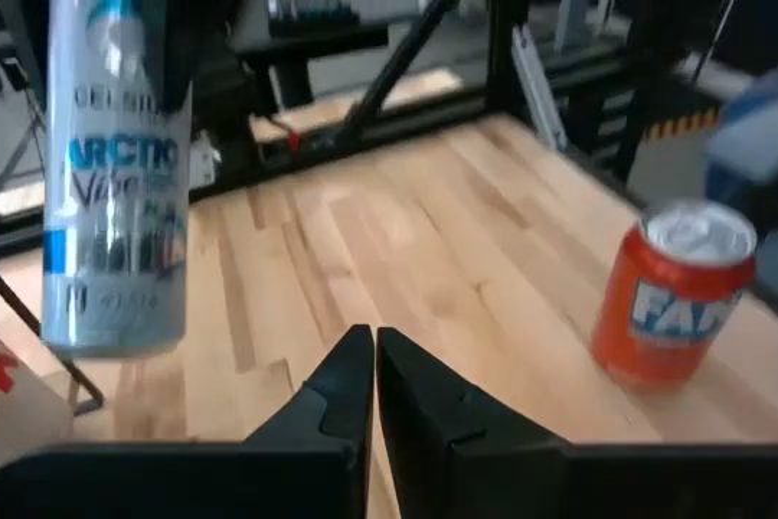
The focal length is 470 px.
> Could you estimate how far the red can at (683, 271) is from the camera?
The depth is 249 millimeters.
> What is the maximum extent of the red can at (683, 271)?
Looks like 126 millimeters.
